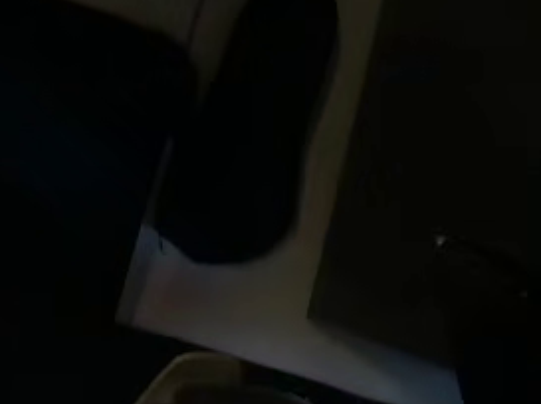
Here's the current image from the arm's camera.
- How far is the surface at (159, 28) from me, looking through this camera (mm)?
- Seen from the camera, the surface at (159, 28) lies at a depth of 570 mm.
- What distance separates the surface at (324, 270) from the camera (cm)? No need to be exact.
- From where the picture was taken, the surface at (324, 270) is about 58 cm away.
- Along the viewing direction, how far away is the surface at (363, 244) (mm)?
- The camera is separated from the surface at (363, 244) by 535 mm.
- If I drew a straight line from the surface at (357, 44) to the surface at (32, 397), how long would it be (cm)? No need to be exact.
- The vector from the surface at (357, 44) to the surface at (32, 397) has a length of 34 cm.
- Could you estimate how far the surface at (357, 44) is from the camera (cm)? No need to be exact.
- The z-distance from the camera to the surface at (357, 44) is 60 cm.
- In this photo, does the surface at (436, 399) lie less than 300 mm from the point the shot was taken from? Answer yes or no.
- No.
